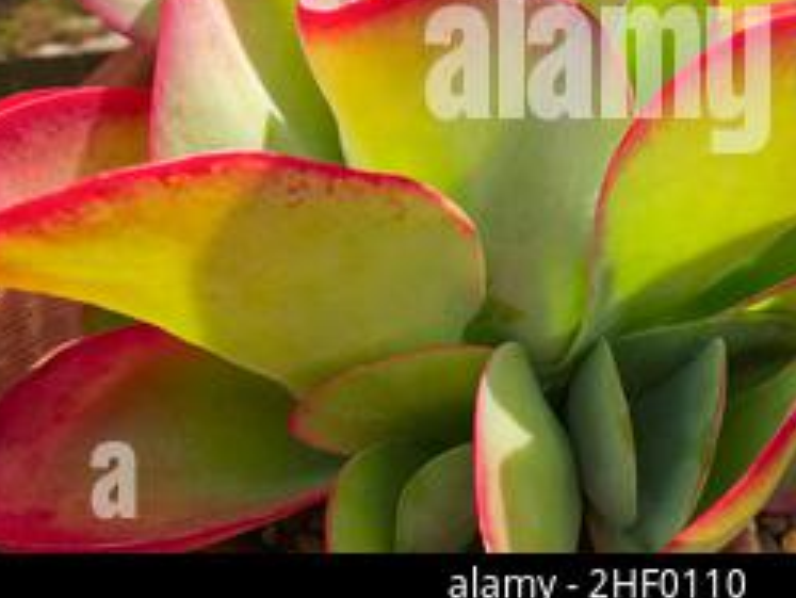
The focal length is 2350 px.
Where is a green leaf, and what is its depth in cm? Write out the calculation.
Pixel: (676, 442)
Opposite edges: (647, 548), (711, 340)
Size in pixels = √((711 - 647)² + (548 - 340)²) = 218 px
True size ≈ 4.5 cm
Depth = focal length × true size / size in pixels = 2350 × 4.5 / 218 = 48.5 cm
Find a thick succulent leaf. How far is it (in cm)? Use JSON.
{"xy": [234, 257], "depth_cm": 44.5}
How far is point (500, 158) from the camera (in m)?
0.471
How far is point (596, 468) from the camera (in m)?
0.486
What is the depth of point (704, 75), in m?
0.447
